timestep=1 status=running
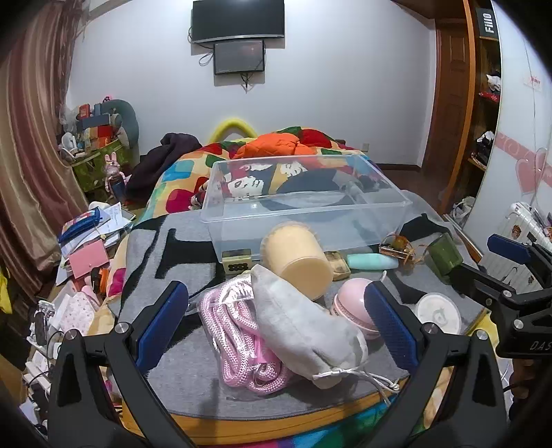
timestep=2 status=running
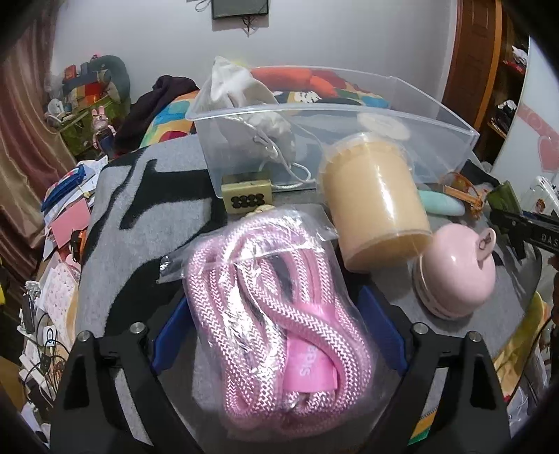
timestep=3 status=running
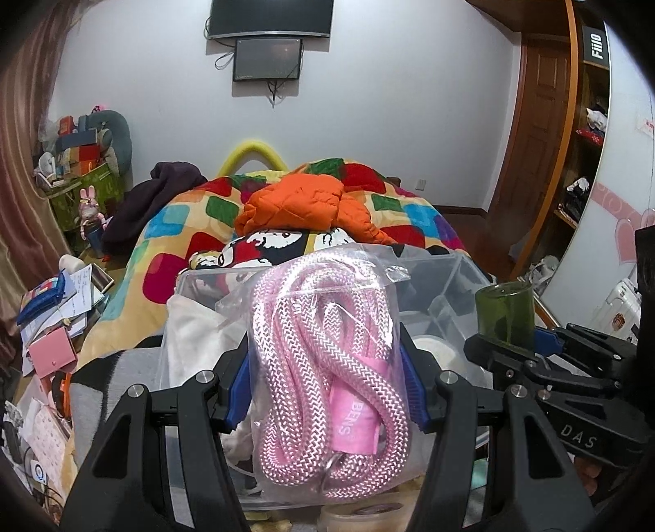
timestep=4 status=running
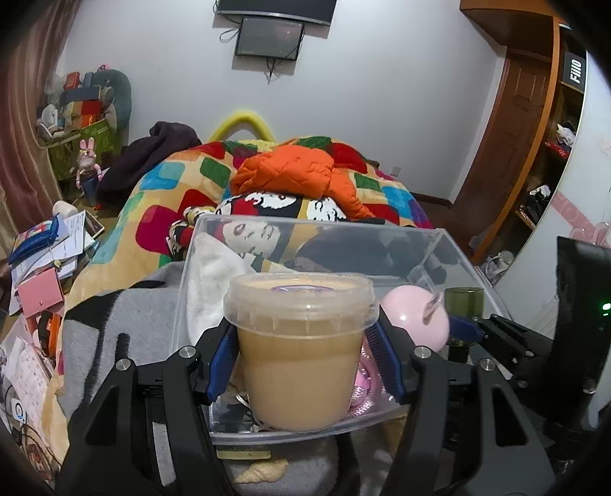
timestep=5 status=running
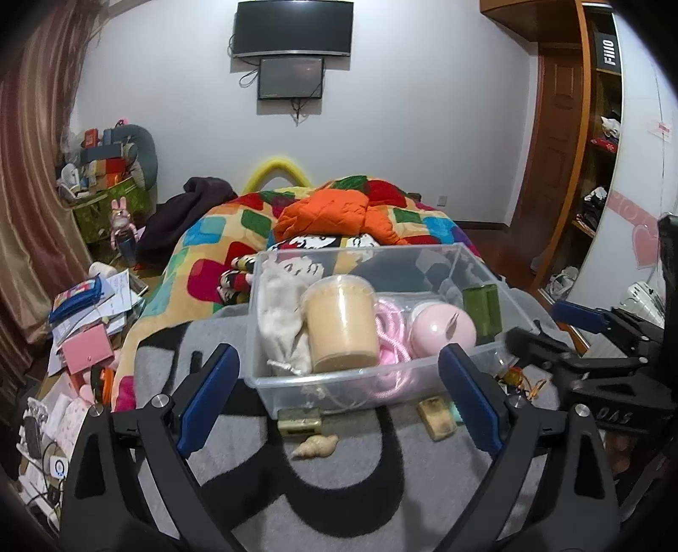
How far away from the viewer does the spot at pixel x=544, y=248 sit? 170.4 centimetres.
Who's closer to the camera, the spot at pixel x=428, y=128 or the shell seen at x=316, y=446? The shell seen at x=316, y=446.
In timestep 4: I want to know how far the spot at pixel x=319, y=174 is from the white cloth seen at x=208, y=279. 32.0 centimetres.
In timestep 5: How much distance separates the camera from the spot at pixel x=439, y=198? 197.9 centimetres.
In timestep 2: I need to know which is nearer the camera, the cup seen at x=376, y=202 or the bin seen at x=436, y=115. The cup.
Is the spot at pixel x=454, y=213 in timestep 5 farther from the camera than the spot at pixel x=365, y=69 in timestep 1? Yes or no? Yes.
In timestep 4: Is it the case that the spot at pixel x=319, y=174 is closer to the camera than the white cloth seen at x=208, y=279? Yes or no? No.
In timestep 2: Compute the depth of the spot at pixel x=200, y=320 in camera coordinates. 7.8 centimetres.
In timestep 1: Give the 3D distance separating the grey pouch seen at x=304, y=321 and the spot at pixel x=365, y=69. 213.8 centimetres.
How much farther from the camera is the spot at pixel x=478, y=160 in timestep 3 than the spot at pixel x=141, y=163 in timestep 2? 163.8 centimetres.
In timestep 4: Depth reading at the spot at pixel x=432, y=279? 24.8 centimetres.
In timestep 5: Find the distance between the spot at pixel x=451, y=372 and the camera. 9.3 centimetres.
